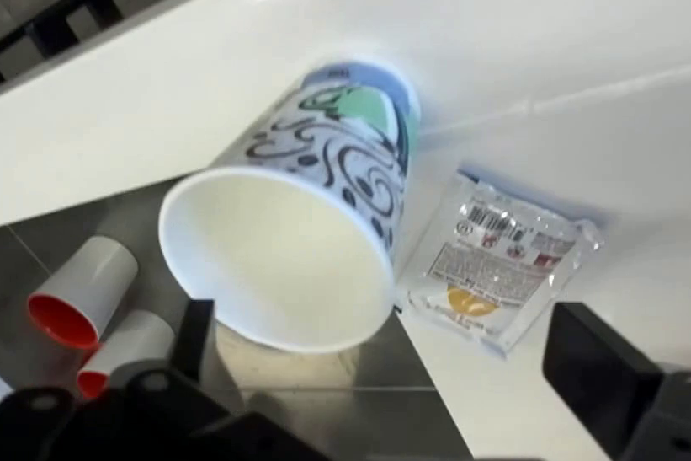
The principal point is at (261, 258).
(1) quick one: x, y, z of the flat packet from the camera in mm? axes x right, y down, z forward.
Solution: (116, 4, 309)
